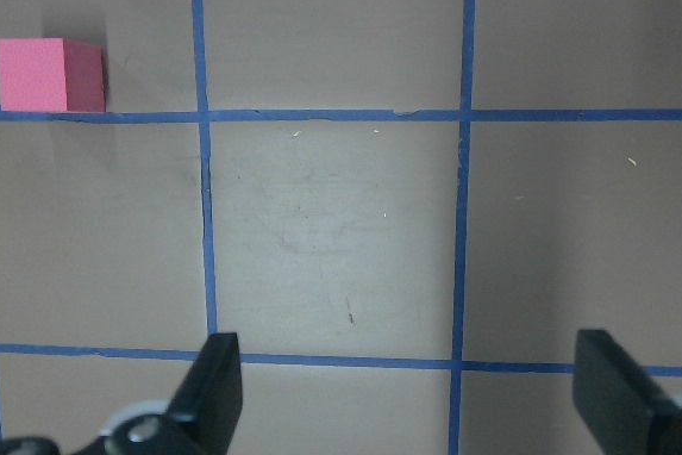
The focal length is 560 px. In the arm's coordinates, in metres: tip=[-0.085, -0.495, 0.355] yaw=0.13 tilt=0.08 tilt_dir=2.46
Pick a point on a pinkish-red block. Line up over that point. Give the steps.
Pinkish-red block: pixel (45, 75)
Spot straight below the gripper: (410, 189)
Error right in the image ≈ -0.302 m
Error up in the image ≈ 0.106 m
Image right, in the arm's axes = (cos(yaw), sin(yaw)) = (cos(0.13), sin(0.13)) = (0.992, 0.130)
Image up, in the arm's axes = (-sin(yaw), cos(yaw)) = (-0.130, 0.992)
Move = error right × image right + error up × image up = -0.302 × (0.992, 0.130) + 0.106 × (-0.130, 0.992) = (-0.313, 0.066) m
New position = tip + move = (-0.085, -0.495) + (-0.313, 0.066) = (-0.398, -0.429) m
Distance to move = √((-0.313)² + 0.066²) = 0.320 m
Lined up before moving (within 0.02 m)? 0.320 ≥ 0.02, so no
